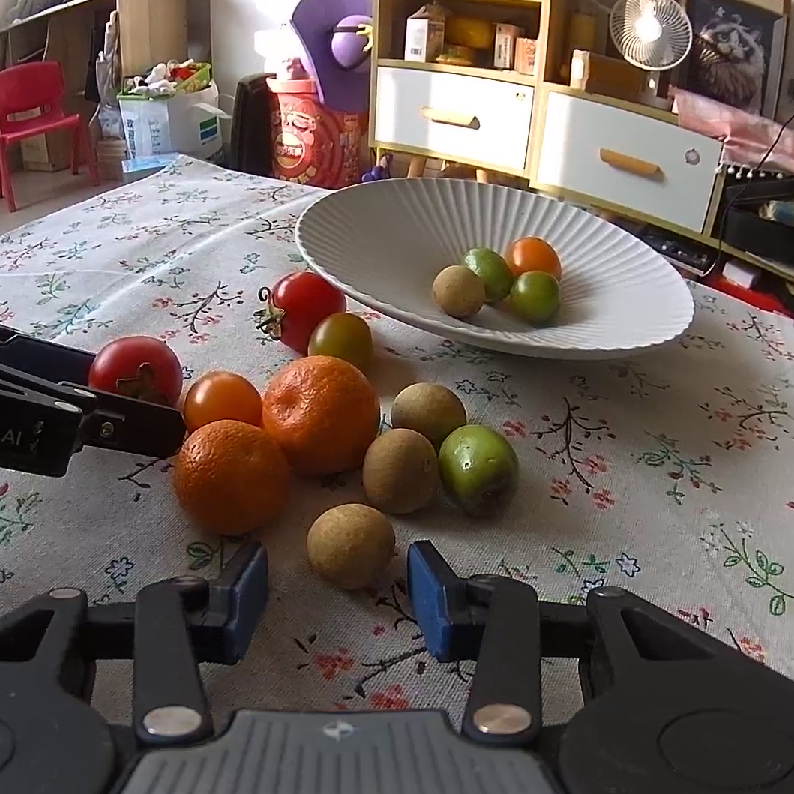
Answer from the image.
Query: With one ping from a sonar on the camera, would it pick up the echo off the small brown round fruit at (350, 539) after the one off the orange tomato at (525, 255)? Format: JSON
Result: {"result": "no"}
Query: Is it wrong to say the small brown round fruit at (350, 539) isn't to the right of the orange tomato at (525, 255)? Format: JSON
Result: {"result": "no"}
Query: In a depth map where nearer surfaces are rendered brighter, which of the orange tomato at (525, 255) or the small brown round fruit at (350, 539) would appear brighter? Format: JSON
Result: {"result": "the small brown round fruit"}
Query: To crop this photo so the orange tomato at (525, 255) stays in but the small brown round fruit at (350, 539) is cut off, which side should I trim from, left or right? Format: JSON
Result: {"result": "left"}
